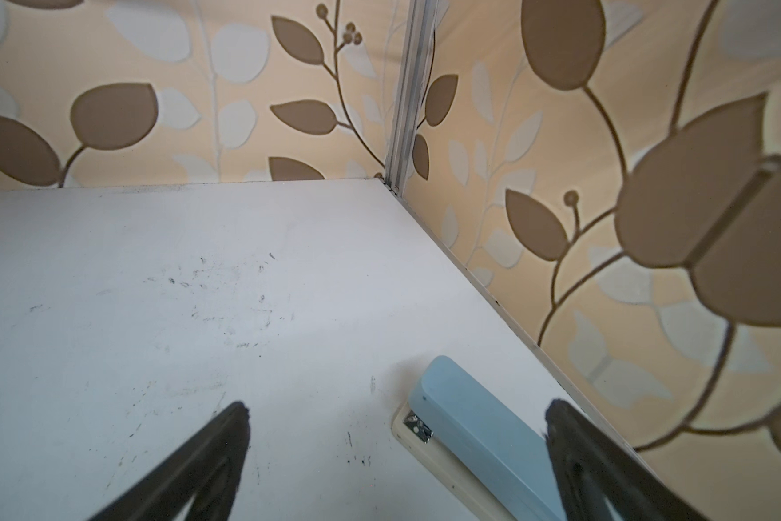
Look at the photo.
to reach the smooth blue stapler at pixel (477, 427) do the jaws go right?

Yep.

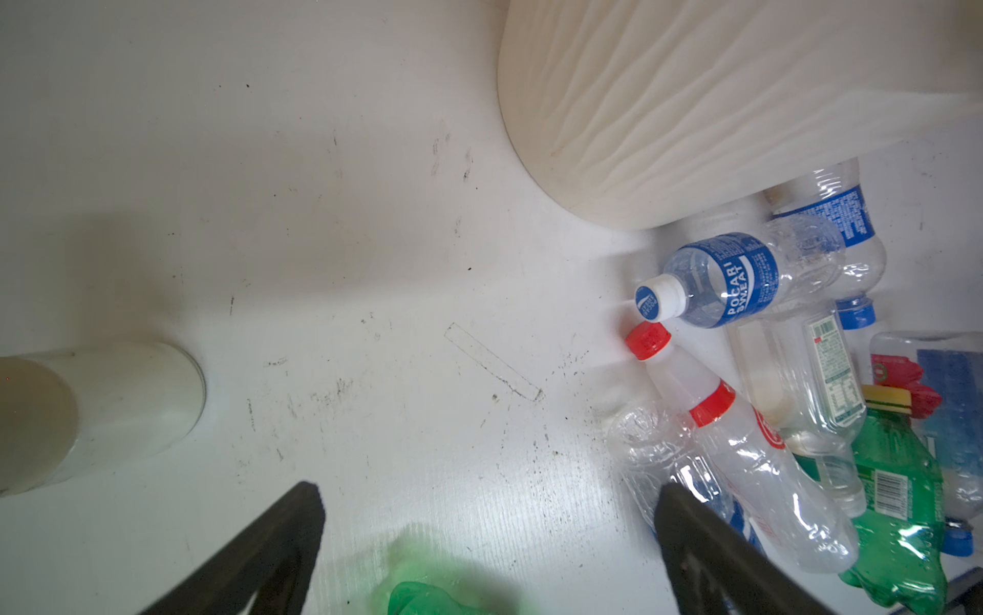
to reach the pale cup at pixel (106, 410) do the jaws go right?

Nope.

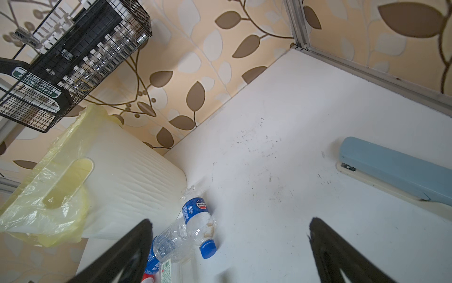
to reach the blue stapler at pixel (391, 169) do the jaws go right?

Yep.

